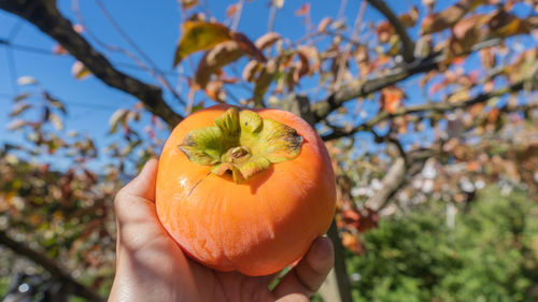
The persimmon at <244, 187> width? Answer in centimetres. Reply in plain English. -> It measures about 8.3cm.
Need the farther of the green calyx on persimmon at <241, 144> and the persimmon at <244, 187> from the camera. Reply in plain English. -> The green calyx on persimmon is the more distant one.
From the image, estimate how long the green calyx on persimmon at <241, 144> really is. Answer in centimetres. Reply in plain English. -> Maybe 6.3cm.
